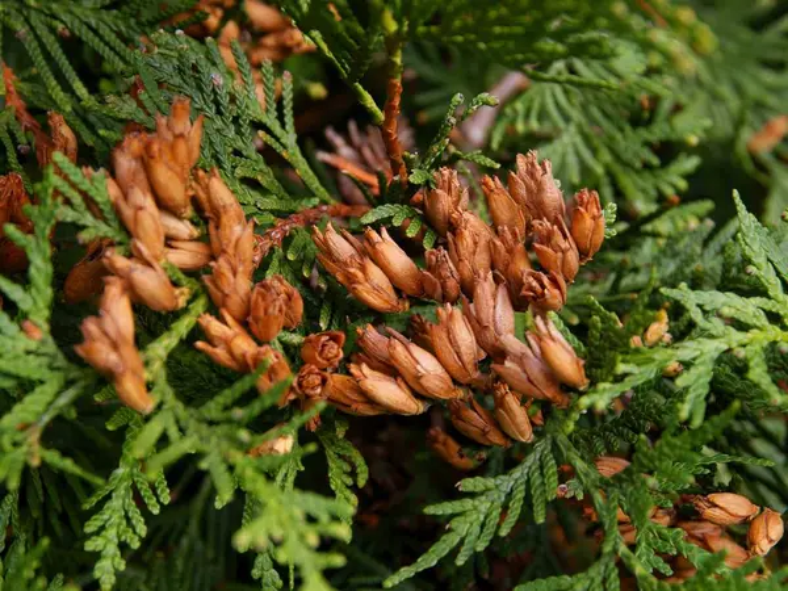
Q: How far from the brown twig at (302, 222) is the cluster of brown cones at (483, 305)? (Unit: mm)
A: 35 millimetres
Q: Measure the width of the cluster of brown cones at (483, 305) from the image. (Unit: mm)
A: 38 millimetres
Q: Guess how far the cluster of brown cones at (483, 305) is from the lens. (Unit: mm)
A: 162 millimetres
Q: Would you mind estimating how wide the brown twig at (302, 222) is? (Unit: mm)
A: 2 millimetres
